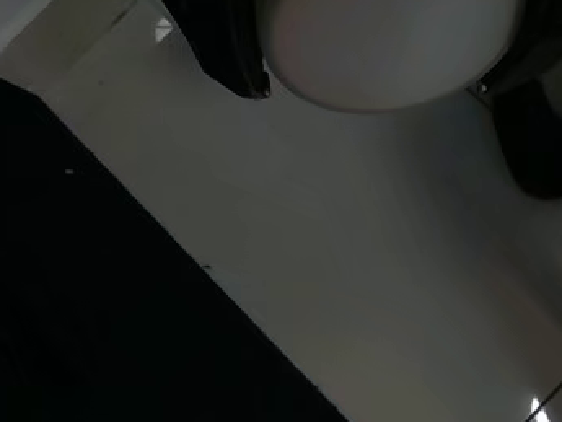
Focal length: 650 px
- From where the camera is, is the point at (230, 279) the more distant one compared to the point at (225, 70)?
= Yes
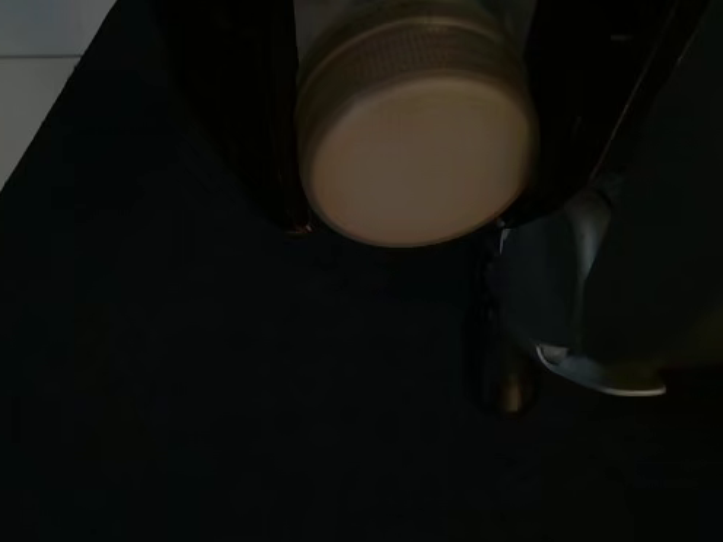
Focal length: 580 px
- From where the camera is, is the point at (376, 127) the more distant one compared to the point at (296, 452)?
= No
